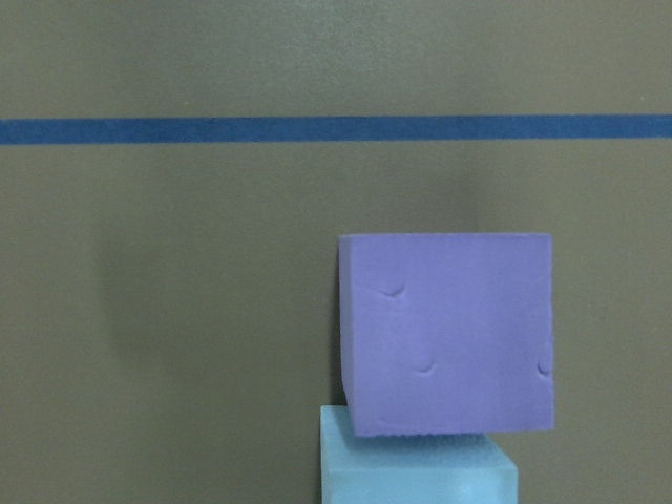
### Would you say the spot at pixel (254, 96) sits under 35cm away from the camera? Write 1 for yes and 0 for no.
1

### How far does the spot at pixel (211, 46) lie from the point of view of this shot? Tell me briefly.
19.7cm.

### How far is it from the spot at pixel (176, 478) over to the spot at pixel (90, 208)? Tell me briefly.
Approximately 11.7cm.

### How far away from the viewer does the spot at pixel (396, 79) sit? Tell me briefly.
Roughly 20.2cm from the viewpoint.

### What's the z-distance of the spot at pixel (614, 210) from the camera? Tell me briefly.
Maybe 21.0cm.

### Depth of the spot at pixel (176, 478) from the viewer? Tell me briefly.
20.2cm or so.

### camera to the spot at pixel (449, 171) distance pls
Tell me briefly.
Depth: 20.5cm.

